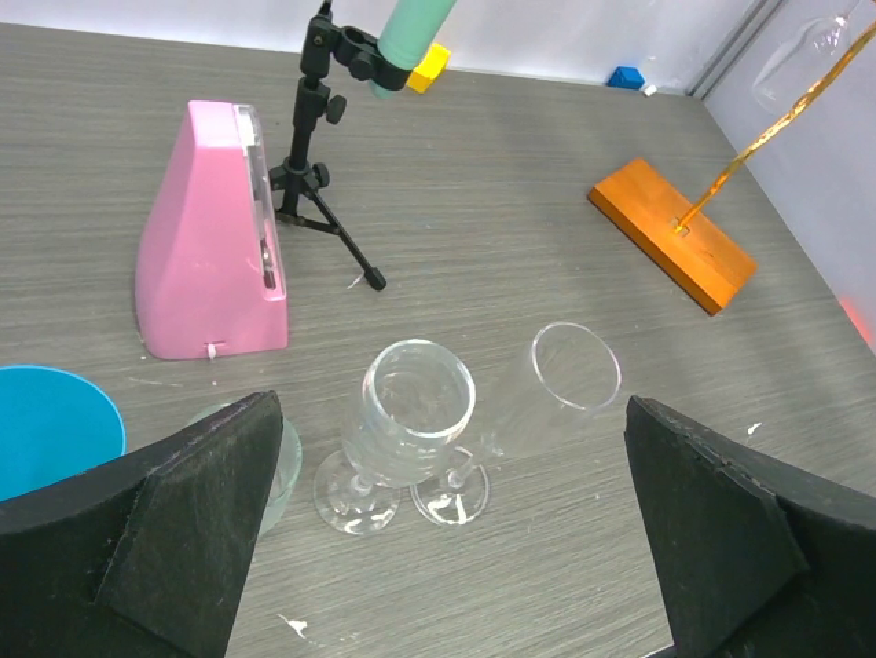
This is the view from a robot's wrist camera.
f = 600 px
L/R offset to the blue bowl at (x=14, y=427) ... left by 22 centimeters
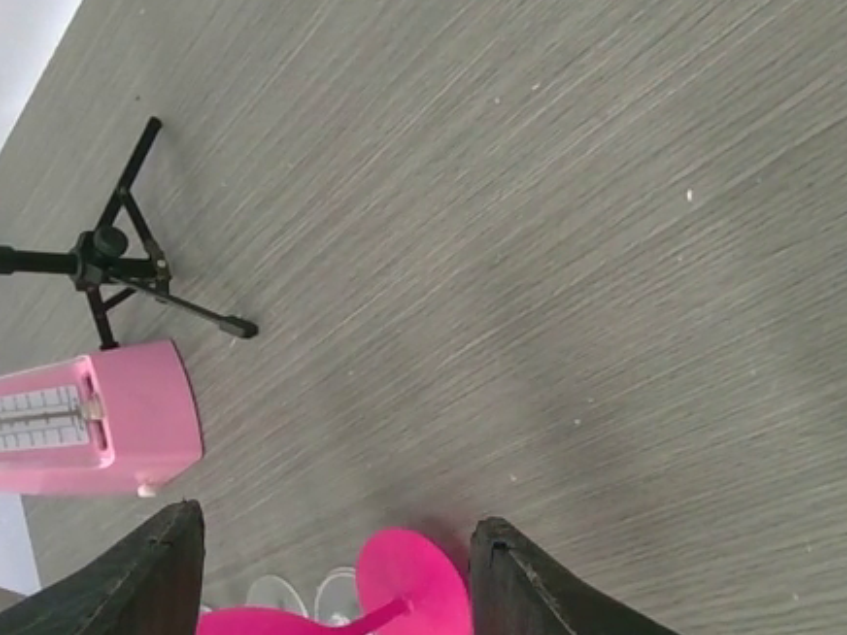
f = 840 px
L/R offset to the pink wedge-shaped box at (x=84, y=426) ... left by 17 centimeters
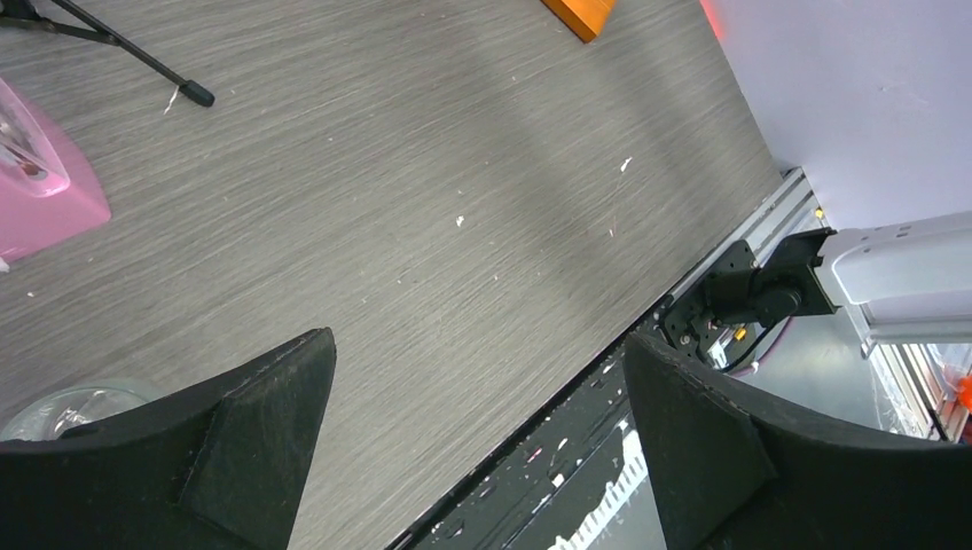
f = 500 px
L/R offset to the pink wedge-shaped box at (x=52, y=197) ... left by 24 centimeters
